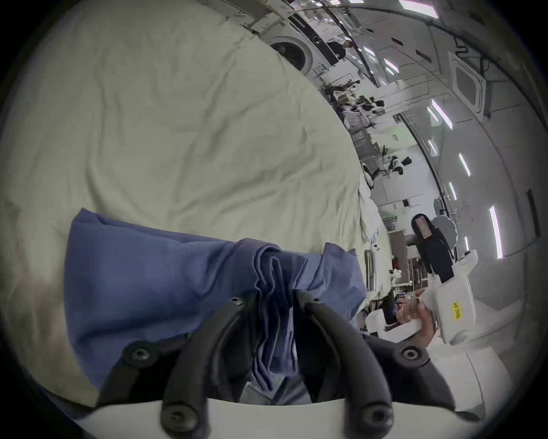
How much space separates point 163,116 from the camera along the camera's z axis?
0.122m

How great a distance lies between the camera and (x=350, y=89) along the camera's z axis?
175.64 inches

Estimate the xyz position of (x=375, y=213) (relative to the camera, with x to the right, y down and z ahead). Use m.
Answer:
(0.519, -0.032, 0.734)

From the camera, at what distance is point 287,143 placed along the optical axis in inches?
11.33

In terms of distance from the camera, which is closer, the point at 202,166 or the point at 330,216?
the point at 202,166

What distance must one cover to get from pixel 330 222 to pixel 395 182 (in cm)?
475.3

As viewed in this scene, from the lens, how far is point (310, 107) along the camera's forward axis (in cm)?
47.3

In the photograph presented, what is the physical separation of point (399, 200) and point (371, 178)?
1041mm

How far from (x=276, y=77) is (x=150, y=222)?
0.477 m

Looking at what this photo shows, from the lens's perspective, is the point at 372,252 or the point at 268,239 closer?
the point at 268,239

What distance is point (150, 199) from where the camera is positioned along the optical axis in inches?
4.39

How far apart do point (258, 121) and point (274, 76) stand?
253 mm

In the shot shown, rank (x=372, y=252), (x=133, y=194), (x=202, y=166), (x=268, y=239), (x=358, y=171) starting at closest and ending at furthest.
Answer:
(x=133, y=194) < (x=202, y=166) < (x=268, y=239) < (x=372, y=252) < (x=358, y=171)

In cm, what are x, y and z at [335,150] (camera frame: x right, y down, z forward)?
(21.8, -24.9, 52.3)

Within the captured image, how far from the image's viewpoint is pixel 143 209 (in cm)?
10.6

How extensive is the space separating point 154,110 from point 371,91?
727.8 cm

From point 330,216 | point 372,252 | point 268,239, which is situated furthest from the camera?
point 372,252

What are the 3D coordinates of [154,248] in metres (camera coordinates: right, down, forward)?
(-0.091, 0.022, 0.102)

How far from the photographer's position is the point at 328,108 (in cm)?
71.0

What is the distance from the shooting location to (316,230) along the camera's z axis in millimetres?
299

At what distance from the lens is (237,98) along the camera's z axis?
211 millimetres

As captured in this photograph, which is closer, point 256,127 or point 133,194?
point 133,194

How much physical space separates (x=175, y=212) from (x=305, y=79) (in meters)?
0.863
